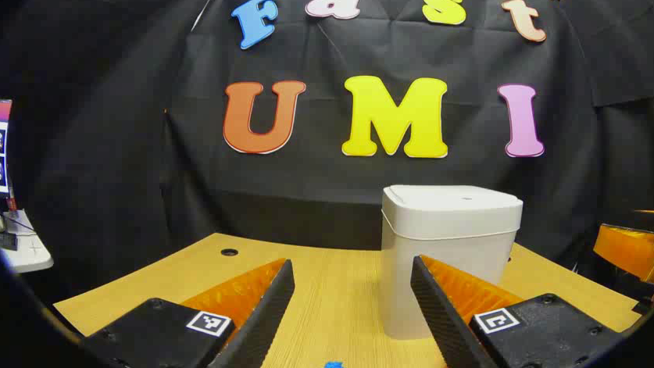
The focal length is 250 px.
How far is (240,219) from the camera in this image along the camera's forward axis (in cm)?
79.7

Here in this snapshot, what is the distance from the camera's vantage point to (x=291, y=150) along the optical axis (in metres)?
0.757

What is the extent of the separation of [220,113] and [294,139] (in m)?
0.286

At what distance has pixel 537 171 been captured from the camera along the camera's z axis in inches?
25.53

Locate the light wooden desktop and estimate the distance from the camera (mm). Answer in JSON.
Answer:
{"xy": [328, 309], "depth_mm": 423}

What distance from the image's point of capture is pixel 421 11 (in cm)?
66.0

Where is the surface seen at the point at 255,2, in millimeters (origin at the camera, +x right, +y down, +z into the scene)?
(-317, -793, 712)

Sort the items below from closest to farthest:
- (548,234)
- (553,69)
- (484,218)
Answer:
(484,218), (553,69), (548,234)

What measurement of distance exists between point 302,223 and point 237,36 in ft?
2.604

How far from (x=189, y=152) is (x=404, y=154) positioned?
727mm

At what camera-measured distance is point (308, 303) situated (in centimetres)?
44.0

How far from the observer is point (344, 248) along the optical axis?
771 millimetres

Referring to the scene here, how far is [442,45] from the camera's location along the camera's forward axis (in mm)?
672

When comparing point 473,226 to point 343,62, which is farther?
point 343,62

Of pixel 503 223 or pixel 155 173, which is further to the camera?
pixel 155 173

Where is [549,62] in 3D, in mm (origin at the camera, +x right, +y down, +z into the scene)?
(808, -489, 529)

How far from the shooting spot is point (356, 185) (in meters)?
0.748

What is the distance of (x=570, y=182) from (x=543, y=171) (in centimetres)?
12.2
